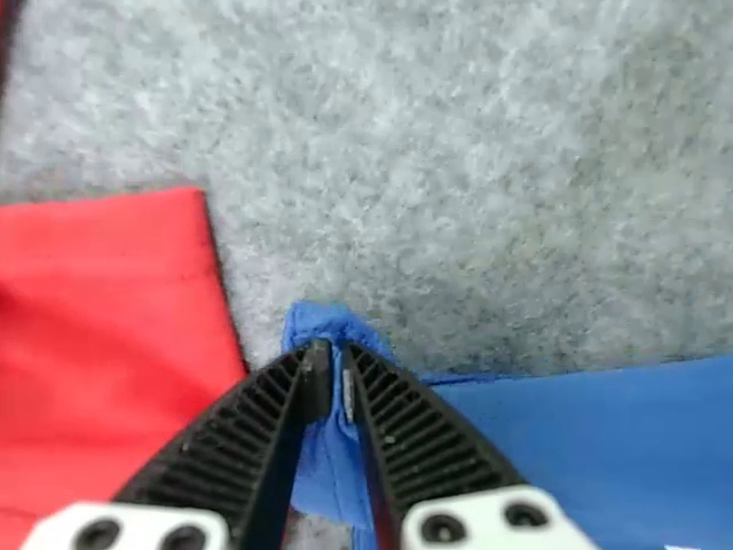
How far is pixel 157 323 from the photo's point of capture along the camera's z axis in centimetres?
11.5

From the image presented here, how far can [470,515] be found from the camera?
0.07 metres

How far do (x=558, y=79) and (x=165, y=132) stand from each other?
0.262 feet

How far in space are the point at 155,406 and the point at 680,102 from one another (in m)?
0.13

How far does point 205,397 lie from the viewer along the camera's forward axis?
121 millimetres

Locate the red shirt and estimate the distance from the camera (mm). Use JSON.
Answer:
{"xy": [102, 344], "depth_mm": 117}

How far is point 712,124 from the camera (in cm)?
10.5

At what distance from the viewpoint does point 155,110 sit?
107mm

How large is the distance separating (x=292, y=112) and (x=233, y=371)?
5.9 centimetres

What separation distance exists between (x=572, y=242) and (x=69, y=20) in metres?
0.11

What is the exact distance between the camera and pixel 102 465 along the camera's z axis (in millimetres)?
124

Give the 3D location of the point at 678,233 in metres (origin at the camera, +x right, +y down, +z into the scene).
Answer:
(0.069, -0.008, 0.112)

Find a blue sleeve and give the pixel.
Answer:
(331, 344)

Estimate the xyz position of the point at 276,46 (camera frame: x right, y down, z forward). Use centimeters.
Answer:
(-1.5, -4.3, 10.2)

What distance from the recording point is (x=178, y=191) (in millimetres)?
106

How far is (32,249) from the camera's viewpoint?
111 mm
